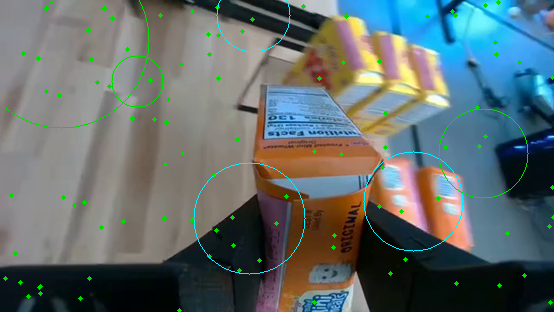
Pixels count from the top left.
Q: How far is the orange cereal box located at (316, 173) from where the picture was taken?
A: 0.08 m
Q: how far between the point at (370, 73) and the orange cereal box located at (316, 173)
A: 0.22 m
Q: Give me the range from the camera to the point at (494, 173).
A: 2.31 m
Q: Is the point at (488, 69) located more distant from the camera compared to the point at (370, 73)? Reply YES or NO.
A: YES
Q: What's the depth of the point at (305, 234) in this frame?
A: 0.08 m
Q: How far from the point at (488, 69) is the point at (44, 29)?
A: 3.59 m
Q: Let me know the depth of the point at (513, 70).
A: 3.12 m
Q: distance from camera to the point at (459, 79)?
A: 2.59 m
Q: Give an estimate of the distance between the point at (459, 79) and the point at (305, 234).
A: 3.09 m
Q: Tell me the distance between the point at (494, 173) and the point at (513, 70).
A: 1.61 m
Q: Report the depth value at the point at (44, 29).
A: 0.41 m
